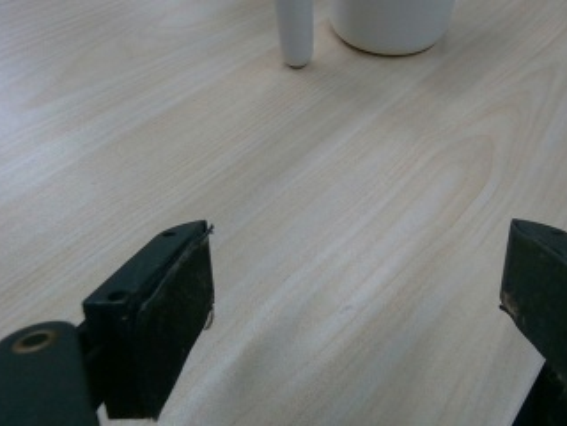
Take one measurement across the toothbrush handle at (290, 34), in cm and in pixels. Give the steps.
Real span ≈ 1.7 cm
Edge pixels: (279, 34), (312, 34)
Span in the image = 312 - 279 = 33 px
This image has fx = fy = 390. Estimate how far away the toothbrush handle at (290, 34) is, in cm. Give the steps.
Depth = focal length * real span / span in the image = 390 * 1.7 / 33 = 20.1 cm
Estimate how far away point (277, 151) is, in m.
0.174
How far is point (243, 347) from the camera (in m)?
0.123
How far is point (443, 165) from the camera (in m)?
0.170
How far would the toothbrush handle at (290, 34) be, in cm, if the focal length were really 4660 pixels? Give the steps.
Depth = focal length * real span / span in the image = 4660 * 1.7 / 33 = 240.1 cm
